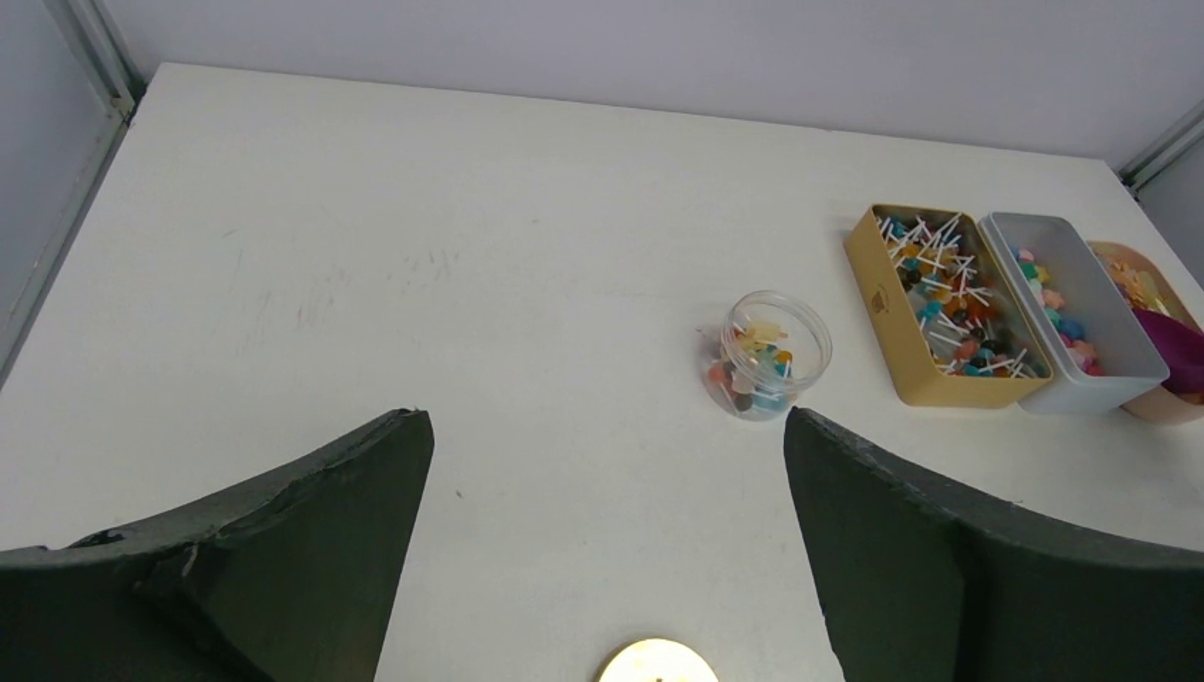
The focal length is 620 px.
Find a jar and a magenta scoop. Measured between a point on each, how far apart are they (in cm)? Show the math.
Jar: at (767, 351), depth ≈ 46.6 cm
Magenta scoop: at (1176, 340), depth ≈ 56.8 cm
Offset across the image ≈ 41.0 cm
Depth offset = 56.8 - 46.6 = 10.2 cm
Straight-line distance = √(offset across the image² + depth offset²) = √(41.0² + 10.2²) = 42.2 cm
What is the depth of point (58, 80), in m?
0.523
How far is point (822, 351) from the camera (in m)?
0.463
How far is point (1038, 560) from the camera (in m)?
0.060
